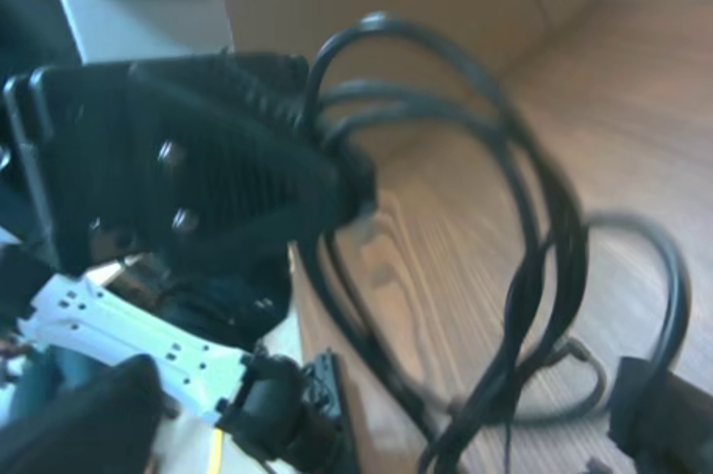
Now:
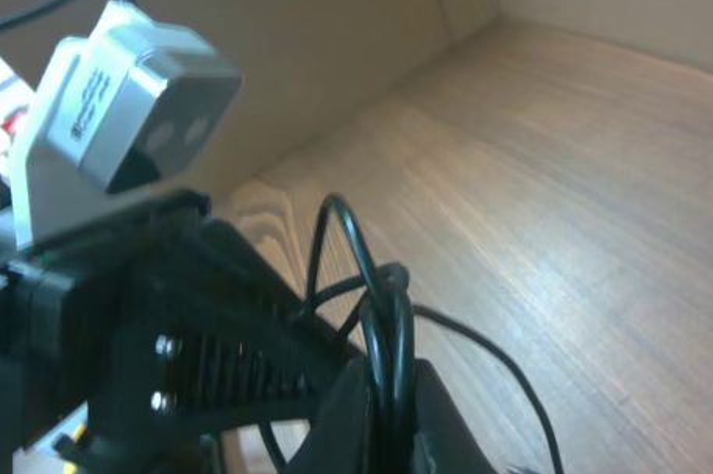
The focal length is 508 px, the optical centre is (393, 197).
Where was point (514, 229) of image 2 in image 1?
[628, 208]
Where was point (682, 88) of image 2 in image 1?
out of view
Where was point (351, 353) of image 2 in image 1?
moved
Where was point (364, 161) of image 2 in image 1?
[468, 156]
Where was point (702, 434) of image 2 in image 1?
out of view
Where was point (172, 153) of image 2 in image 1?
moved
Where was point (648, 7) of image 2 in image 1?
out of view
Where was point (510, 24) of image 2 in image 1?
[610, 3]
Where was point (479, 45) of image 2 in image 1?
[578, 30]
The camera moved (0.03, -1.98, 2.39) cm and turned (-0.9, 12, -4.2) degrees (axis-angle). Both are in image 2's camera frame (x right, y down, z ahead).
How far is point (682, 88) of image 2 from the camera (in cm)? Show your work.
In image 1: out of view, so can't triangulate
Estimated depth ~ 63.9 cm
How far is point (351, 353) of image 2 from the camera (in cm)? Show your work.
In image 1: it moved, so can't triangulate
Estimated depth ~ 16.4 cm
